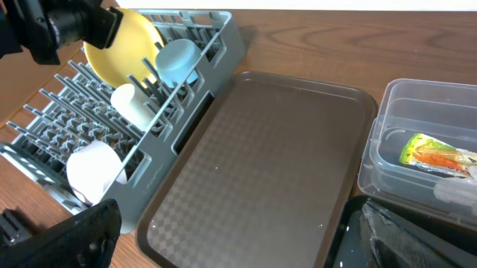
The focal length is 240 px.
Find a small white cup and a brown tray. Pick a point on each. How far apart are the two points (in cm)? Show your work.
Small white cup: pixel (93, 164), depth ≈ 39.7 cm
Brown tray: pixel (244, 209), depth ≈ 38.8 cm
Gap across the image ≈ 25.8 cm
Depth gap = 39.7 - 38.8 = 0.9 cm
Distance = √(gap across the image² + depth gap²) = √(25.8² + 0.9²) = 25.8 cm
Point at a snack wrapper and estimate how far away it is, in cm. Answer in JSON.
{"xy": [428, 153], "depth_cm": 32.5}
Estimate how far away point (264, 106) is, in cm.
48.4
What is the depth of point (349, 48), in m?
0.498
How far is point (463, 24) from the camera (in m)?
0.443
